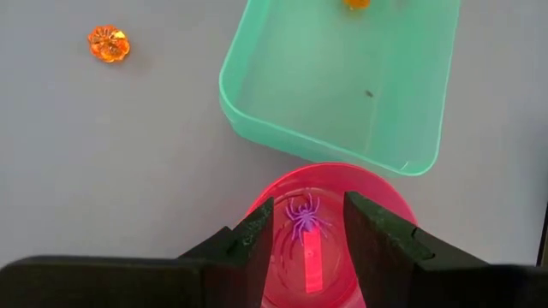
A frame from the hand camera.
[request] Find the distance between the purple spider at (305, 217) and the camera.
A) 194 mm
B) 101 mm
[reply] A
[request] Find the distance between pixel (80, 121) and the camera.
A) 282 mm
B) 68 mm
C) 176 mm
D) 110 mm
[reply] C
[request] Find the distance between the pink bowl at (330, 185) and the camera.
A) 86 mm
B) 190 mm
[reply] B
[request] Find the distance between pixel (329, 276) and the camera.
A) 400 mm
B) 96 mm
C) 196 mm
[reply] C
